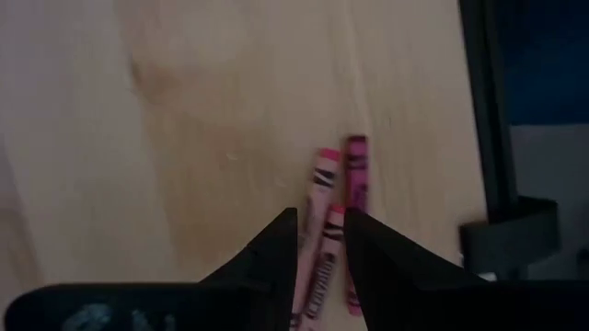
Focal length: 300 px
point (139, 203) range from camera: 11.4 cm.
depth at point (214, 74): 11.7 cm.
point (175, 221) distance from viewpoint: 11.8 cm.
